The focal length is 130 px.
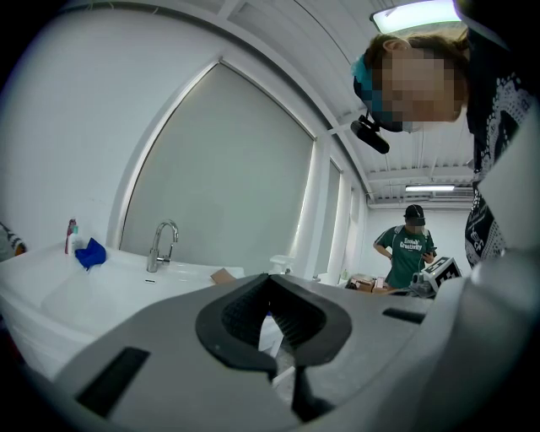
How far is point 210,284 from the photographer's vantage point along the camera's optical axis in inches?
21.89

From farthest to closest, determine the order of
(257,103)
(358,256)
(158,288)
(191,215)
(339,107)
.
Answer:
(358,256), (339,107), (257,103), (191,215), (158,288)

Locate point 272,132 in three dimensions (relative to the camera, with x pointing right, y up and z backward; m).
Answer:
(0.053, 0.845, -1.207)

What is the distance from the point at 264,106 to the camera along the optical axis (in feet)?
3.693

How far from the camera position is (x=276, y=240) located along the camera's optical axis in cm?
127.6

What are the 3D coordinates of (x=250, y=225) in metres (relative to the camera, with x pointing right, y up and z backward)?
(-0.151, -0.107, -1.071)

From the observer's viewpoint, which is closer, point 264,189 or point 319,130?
point 264,189

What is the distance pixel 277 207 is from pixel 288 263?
0.860 metres

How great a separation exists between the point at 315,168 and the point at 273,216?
92.9 centimetres

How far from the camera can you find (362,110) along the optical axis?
4.170ft

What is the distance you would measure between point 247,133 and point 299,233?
3.933ft

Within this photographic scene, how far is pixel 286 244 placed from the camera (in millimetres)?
1377

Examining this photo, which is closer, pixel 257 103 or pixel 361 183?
pixel 257 103

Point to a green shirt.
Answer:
(407, 251)

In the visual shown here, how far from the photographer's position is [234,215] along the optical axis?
97.5 cm

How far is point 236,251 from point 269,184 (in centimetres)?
68.1

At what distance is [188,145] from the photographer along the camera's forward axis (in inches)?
28.60

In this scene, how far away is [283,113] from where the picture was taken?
131.3 centimetres
